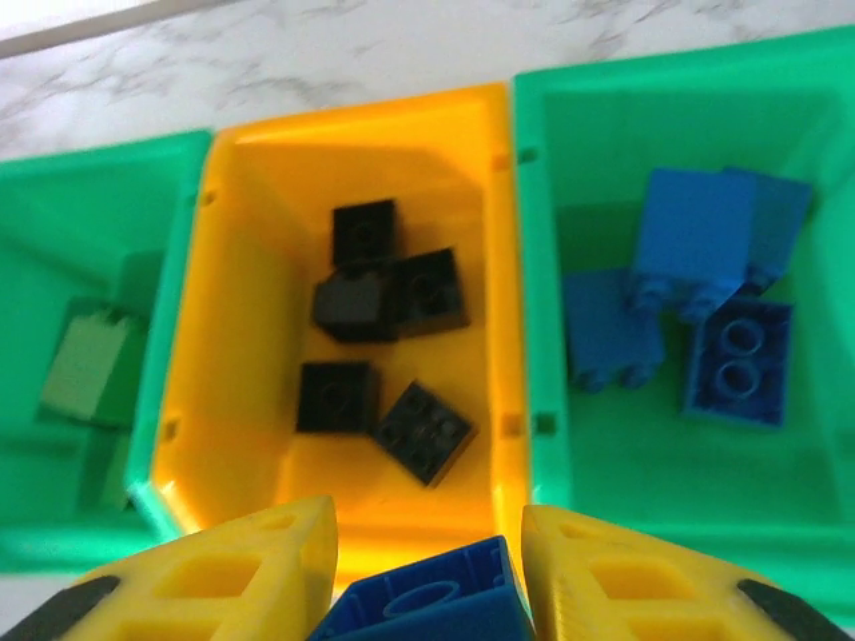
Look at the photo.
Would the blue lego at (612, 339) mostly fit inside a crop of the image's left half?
no

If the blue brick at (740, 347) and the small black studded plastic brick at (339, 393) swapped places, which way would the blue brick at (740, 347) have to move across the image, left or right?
left

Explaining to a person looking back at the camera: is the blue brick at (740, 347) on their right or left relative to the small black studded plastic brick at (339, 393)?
left

